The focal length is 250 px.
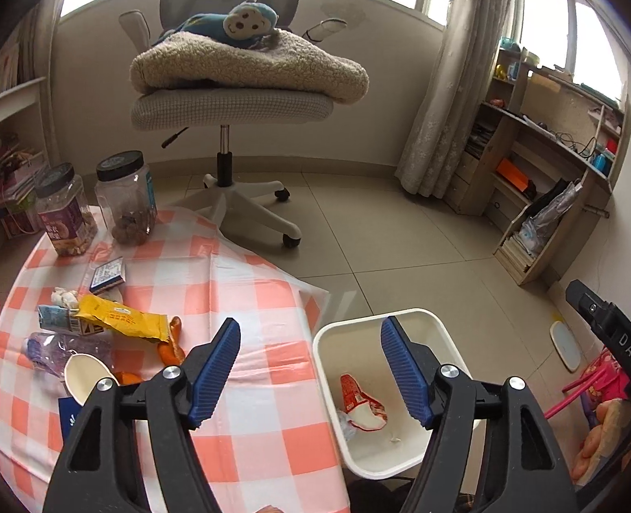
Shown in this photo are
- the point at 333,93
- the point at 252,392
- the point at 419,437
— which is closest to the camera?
the point at 252,392

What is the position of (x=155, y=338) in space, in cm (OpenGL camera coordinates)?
(-19.6, -10.0, -25.0)

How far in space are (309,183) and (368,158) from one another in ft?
1.401

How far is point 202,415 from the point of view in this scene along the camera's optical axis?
6.2cm

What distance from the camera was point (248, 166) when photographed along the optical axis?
123.0 cm

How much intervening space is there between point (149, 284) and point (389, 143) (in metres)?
1.431

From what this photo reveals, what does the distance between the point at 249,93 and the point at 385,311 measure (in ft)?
2.195

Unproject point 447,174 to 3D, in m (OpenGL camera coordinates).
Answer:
(0.747, 0.467, -1.226)

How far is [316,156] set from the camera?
131.2 centimetres

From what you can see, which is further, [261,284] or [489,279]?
[489,279]

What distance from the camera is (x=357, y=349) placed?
0.391 meters

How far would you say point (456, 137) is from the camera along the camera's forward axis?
108.8cm

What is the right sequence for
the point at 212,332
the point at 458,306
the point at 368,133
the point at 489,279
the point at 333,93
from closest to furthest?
the point at 212,332 → the point at 333,93 → the point at 458,306 → the point at 489,279 → the point at 368,133

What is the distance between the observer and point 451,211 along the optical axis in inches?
53.13

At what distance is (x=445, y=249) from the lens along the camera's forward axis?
3.388 ft

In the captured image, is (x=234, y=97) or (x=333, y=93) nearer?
(x=234, y=97)

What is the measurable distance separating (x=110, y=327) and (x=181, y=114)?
37.5 centimetres

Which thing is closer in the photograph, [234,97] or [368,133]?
[234,97]

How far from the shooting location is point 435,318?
37.3cm

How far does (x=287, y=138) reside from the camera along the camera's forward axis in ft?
3.936

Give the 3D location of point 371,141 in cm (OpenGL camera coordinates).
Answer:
(32.3, 66.0, -131.7)

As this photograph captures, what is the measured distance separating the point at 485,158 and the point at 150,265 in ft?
5.101

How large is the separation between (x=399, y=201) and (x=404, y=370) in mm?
1315
